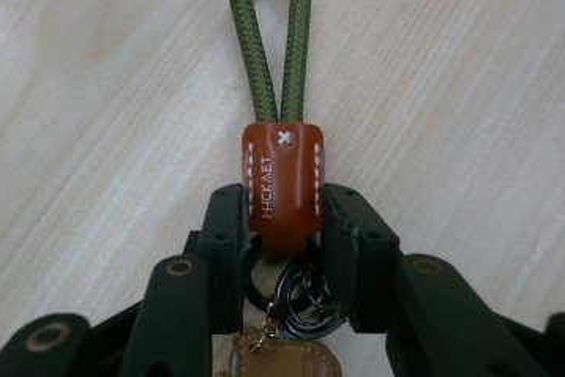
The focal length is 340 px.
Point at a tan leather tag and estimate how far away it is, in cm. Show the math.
Position in the image: (289, 357)
Edge pixels: (235, 351), (330, 351)
Span in pixels = 330 - 235 = 95 px
Actual span: about 2.5 cm
Depth = focal length * actual span / span in pixels = 340 * 2.5 / 95 = 8.9 cm
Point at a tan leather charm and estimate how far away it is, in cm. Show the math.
Position in the image: (281, 144)
Edge pixels: (281, 121), (287, 254)
Span in pixels = sqrt((287 - 281)^2 + (254 - 121)^2) = 133 px
Actual span: about 3.3 cm
Depth = focal length * actual span / span in pixels = 340 * 3.3 / 133 = 8.4 cm
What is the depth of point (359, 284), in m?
0.072
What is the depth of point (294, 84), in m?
0.088
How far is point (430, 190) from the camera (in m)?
0.112
